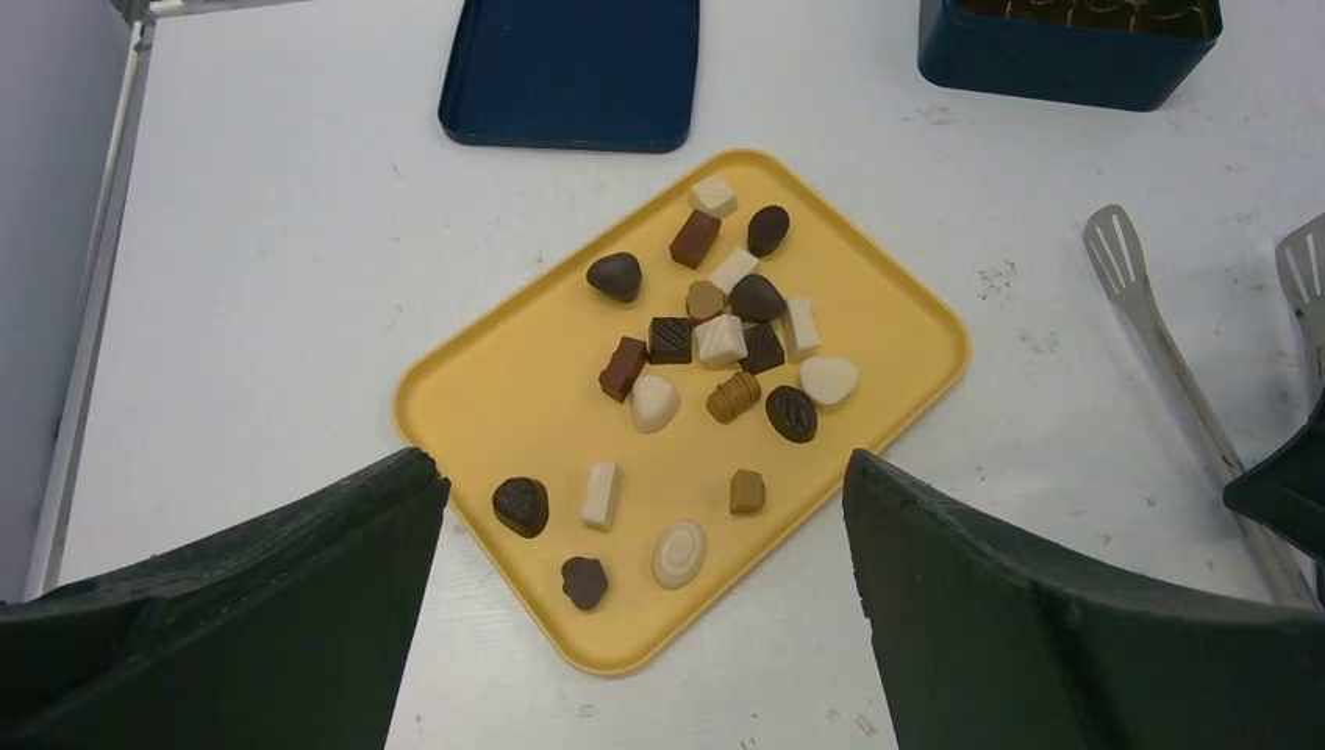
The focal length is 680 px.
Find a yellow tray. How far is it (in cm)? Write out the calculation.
Location: (503, 407)
Endpoints: (486, 550), (859, 231)
Size in pixels = √((859 - 486)² + (550 - 231)²) = 491 px
Real size ≈ 30.8 cm
Depth = focal length × real size / size in pixels = 680 × 30.8 / 491 = 42.7 cm
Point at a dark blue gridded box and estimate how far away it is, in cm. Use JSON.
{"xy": [1111, 69], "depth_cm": 47.0}
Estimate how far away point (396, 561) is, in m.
0.123
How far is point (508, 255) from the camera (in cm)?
45.4
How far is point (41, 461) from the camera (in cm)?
43.7
